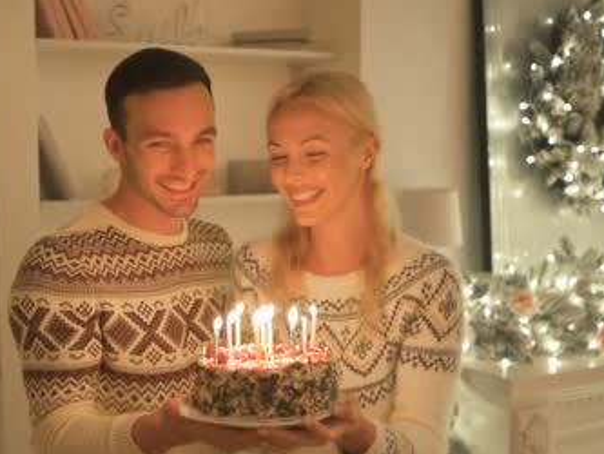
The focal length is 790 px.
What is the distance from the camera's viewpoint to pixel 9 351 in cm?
225

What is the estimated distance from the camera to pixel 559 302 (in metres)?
2.96

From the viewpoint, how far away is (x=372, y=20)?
295cm

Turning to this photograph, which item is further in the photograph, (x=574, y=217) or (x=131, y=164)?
(x=574, y=217)

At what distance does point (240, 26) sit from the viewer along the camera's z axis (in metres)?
3.04

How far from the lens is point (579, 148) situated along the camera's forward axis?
3.23 metres

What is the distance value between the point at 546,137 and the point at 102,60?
1724mm

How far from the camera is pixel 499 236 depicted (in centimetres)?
323

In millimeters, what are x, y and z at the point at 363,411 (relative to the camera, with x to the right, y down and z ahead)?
(107, 323, 1403)

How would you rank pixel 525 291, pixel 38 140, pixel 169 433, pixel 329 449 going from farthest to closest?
pixel 525 291 > pixel 38 140 > pixel 329 449 > pixel 169 433

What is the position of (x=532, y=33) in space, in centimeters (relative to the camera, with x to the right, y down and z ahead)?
(90, -76, 328)

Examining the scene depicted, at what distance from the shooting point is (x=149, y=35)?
9.15 feet

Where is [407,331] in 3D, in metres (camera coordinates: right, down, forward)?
(0.18, 0.18, 1.41)

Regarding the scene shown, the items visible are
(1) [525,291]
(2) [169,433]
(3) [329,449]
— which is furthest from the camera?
(1) [525,291]

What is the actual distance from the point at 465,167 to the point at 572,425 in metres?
1.05

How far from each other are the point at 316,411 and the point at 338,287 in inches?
13.1

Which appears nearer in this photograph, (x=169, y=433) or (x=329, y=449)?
(x=169, y=433)

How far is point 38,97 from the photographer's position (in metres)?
2.47

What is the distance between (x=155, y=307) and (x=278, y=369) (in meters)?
0.26

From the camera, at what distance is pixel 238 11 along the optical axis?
3039 millimetres

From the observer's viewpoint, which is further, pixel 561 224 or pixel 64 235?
pixel 561 224

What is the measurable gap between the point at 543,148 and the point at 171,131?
2.26 m

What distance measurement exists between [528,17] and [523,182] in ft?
2.13
